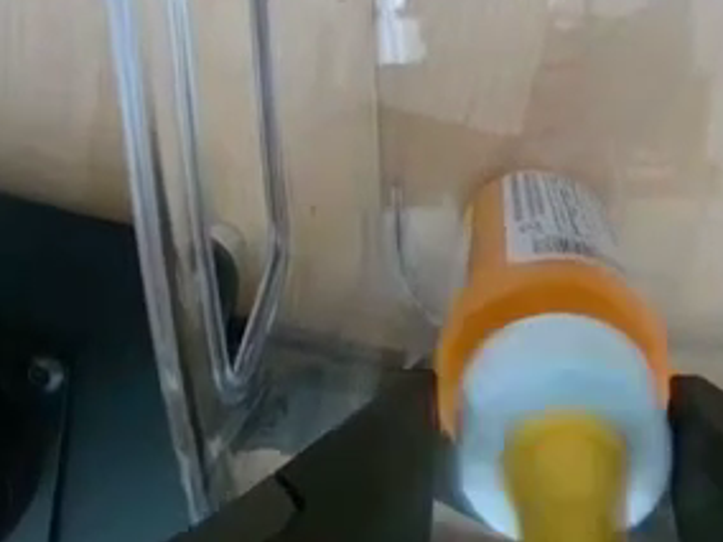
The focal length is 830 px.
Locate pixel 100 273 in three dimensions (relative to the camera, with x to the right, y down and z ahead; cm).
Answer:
(-5.3, 0.0, 17.9)

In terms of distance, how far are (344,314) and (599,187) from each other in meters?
0.067

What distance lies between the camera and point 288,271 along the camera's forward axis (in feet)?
0.653

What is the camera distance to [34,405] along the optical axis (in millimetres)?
186

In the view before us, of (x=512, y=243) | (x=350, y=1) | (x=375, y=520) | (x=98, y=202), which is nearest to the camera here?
(x=375, y=520)

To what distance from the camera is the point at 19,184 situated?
0.654ft

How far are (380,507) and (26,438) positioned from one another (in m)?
0.133

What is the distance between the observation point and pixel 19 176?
0.652 ft

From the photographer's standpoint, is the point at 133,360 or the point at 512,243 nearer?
the point at 512,243

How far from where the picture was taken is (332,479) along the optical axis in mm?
74

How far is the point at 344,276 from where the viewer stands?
0.198 m

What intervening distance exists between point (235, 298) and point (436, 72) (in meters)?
0.069

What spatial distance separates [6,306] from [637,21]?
147 millimetres

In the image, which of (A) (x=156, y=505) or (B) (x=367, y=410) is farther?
(A) (x=156, y=505)

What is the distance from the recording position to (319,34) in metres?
0.181

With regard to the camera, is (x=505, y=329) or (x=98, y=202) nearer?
(x=505, y=329)

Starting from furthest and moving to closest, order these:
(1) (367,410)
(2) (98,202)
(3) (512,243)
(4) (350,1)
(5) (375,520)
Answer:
1. (2) (98,202)
2. (4) (350,1)
3. (3) (512,243)
4. (1) (367,410)
5. (5) (375,520)

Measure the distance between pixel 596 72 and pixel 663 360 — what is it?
9.4 centimetres

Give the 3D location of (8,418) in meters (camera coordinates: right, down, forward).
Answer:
(-0.072, 0.030, 0.181)

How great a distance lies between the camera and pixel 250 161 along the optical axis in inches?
7.54

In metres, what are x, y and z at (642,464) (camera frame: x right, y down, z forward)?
(0.032, 0.022, 0.091)

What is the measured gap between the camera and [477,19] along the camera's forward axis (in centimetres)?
17.6

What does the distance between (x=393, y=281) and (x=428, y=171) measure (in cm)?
2.8
